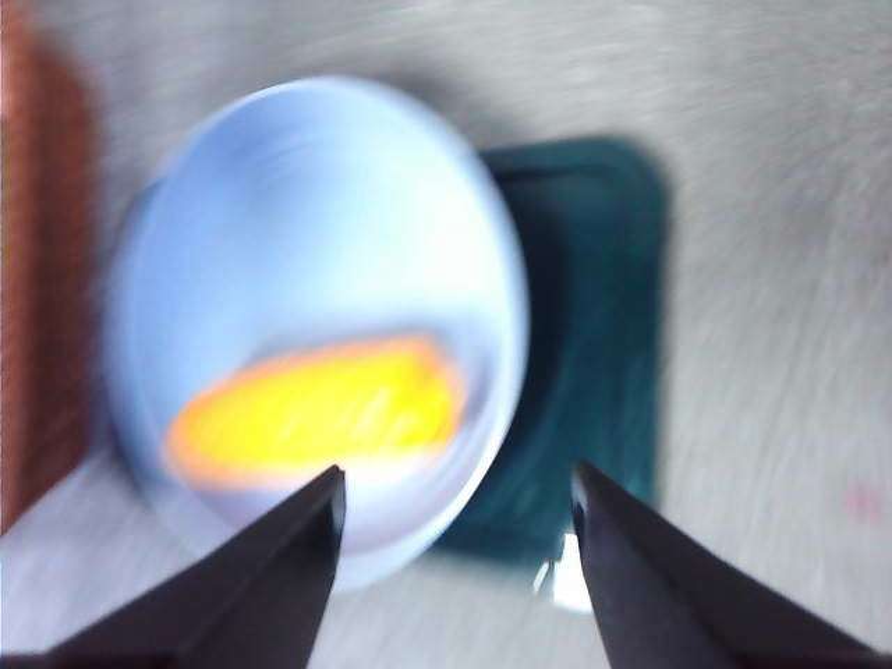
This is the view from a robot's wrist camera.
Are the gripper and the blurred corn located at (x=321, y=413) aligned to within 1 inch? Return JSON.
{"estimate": false}

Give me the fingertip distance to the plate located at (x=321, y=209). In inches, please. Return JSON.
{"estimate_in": 7.2}

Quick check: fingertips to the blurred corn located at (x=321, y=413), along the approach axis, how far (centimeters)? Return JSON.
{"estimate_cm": 9.1}

